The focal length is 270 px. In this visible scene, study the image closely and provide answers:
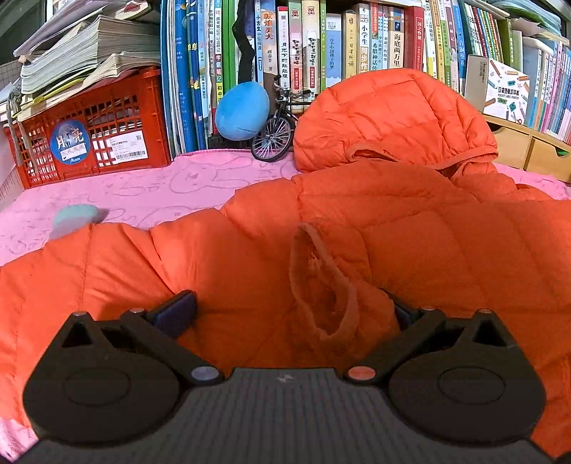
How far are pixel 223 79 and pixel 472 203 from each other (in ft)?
1.03

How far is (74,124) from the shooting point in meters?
0.28

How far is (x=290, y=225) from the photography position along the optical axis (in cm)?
16.4

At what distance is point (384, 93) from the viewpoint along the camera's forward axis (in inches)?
11.02

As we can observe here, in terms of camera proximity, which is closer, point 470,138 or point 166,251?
point 166,251

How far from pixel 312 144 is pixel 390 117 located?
0.11m

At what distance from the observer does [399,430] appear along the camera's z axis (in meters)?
0.04

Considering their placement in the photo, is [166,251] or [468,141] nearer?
[166,251]

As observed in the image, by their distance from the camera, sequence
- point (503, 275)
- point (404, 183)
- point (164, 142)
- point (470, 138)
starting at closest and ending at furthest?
point (503, 275) → point (404, 183) → point (470, 138) → point (164, 142)

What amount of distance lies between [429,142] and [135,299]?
31.6 cm

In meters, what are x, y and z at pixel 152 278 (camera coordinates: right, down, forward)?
(-0.072, 0.025, 0.129)

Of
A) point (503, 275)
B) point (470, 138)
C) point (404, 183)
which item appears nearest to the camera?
point (503, 275)

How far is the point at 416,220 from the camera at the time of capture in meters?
0.16

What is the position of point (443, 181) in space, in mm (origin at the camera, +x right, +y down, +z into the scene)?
(137, -44, 201)

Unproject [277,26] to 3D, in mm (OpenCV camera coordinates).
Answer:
(-12, -269, 272)

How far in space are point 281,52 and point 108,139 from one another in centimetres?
27.0

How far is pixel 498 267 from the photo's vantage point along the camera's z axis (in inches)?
5.26

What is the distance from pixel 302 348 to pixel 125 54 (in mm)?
333

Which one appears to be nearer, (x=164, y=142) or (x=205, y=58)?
(x=205, y=58)

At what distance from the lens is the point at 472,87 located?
0.30 m

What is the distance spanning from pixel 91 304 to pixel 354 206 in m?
0.17

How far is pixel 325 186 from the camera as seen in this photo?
0.19 m

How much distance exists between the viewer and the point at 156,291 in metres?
0.12
